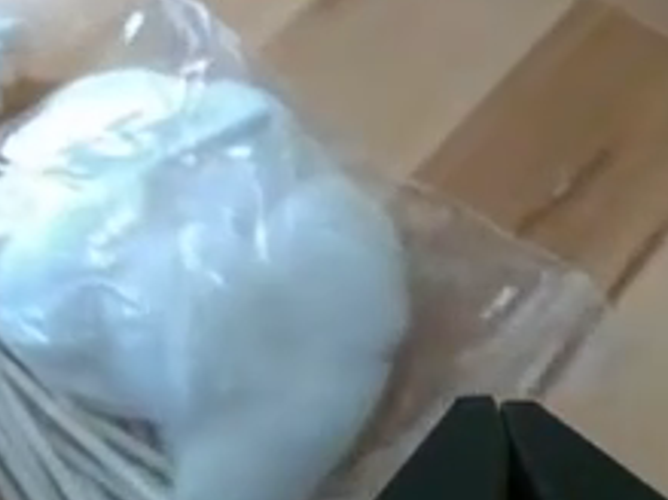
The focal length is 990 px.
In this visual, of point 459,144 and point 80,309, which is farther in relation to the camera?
point 459,144

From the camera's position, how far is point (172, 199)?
154 millimetres

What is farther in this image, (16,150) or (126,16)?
(126,16)

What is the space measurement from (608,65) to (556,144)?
0.020m

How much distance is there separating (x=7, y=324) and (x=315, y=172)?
0.172ft

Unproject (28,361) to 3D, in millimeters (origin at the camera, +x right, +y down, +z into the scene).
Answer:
(-46, 17, 151)

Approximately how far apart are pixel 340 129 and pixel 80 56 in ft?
0.191

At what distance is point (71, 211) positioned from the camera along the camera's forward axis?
15.6cm

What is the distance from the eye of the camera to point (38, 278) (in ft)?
0.501

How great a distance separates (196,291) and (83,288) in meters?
0.017

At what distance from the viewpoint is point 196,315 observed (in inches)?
5.83

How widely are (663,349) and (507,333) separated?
26 mm

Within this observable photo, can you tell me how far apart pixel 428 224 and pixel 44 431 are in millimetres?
73

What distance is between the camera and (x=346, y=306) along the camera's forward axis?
150mm

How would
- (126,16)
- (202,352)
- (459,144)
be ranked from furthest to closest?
(126,16) → (459,144) → (202,352)

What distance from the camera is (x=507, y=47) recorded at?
0.623 ft

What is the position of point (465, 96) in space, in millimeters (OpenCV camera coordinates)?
(25, -29, 187)

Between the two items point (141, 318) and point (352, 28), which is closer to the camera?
point (141, 318)

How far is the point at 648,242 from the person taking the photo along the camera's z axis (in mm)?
167

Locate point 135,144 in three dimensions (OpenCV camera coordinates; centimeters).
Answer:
(-3.1, -1.7, 16.0)

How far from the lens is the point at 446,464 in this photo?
8.4 centimetres

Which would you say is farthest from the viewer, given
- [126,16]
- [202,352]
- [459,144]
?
[126,16]

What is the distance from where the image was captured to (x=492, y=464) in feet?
0.277
